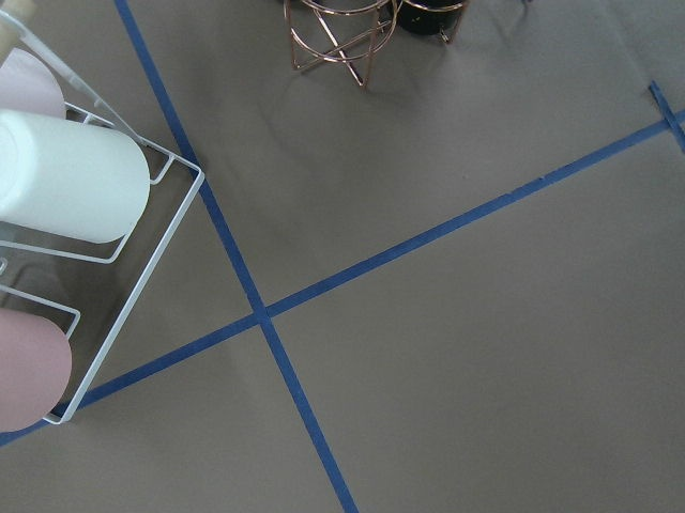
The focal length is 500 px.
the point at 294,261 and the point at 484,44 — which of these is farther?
the point at 484,44

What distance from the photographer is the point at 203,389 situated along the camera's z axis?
0.40 meters

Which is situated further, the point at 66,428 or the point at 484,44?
the point at 484,44

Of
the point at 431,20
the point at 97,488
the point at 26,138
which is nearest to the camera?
the point at 26,138

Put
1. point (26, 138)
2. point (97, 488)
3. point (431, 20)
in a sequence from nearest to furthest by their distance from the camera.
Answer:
point (26, 138) → point (97, 488) → point (431, 20)

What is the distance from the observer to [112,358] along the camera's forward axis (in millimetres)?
396

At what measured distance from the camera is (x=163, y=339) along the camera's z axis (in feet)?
1.31

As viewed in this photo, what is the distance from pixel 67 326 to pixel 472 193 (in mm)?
350

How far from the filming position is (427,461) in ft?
1.30

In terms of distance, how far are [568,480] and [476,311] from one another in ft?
0.50

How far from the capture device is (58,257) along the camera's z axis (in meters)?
0.40

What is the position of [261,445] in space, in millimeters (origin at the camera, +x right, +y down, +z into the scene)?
(-64, 146, 392)

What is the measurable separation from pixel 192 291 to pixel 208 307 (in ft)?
0.06

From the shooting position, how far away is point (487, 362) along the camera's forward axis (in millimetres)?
408

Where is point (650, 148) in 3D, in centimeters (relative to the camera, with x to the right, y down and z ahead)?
(27.1, -9.9, 43.9)

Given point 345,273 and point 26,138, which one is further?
point 345,273

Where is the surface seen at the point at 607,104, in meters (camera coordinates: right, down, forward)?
(0.235, -0.138, 0.442)

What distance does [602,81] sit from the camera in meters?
0.45

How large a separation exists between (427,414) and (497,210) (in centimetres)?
18.0

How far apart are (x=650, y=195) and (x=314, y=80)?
12.18 inches

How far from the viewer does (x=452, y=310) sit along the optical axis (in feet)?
1.35

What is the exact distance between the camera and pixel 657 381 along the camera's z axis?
0.41 meters

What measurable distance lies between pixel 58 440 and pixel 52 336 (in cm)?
11.1
